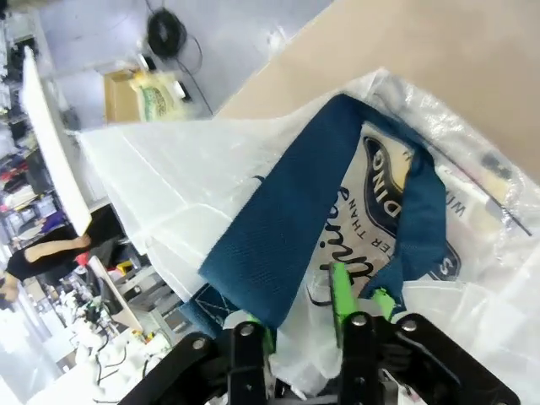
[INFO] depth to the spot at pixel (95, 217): 6.6 feet
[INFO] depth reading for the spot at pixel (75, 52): 9.0 feet
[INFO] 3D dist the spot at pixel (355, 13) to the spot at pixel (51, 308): 17.3 feet
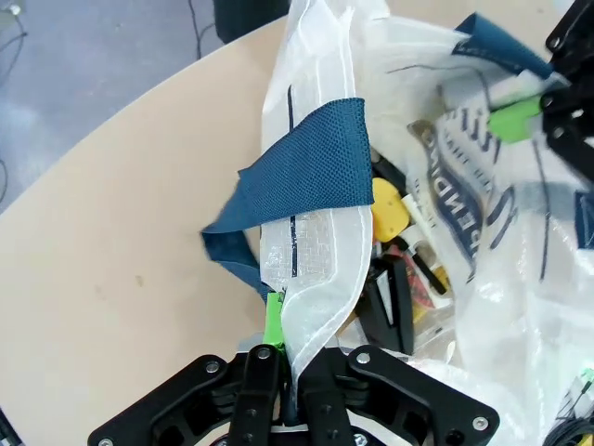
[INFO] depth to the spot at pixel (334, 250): 0.4 feet
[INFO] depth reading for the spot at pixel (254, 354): 0.4 feet
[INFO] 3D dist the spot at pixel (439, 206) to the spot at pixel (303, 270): 0.7 feet
